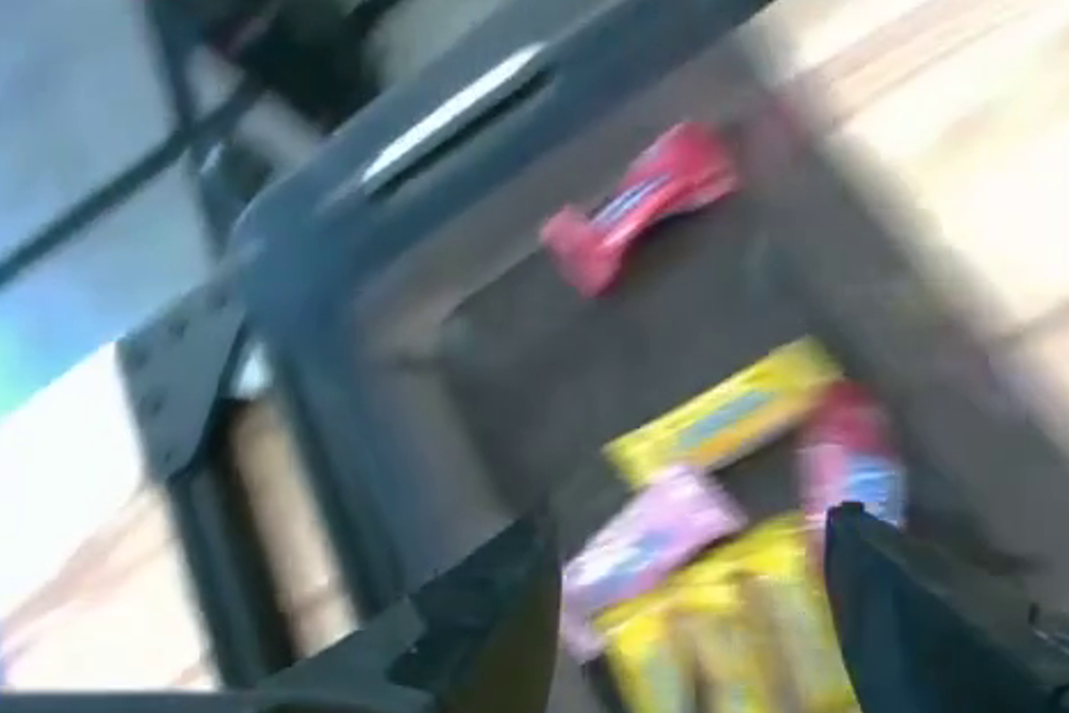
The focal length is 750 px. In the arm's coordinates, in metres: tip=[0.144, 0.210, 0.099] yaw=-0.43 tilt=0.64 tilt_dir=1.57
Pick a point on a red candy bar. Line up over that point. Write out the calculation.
Red candy bar: at (680, 175)
Spot straight below the gripper: (775, 556)
Gap right in the picture ≈ -0.021 m
Gap up in the picture ≈ 0.113 m
Picture right, in the arm's axes = (cos(yaw), sin(yaw)) = (cos(-0.43), sin(-0.43)) = (0.909, -0.417)
Picture up, in the arm's axes = (-sin(yaw), cos(yaw)) = (0.417, 0.909)
Move = gap right · picture right + gap up · picture up = -0.021 · (0.909, -0.417) + 0.113 · (0.417, 0.909) = (0.028, 0.111) m
Target = tip + move = (0.144, 0.210) + (0.028, 0.111) = (0.172, 0.321) m
Distance to move = √(0.028² + 0.111²) = 0.114 m
Lined up to begin with (within 0.02 m)? 0.114 ≥ 0.02, so no
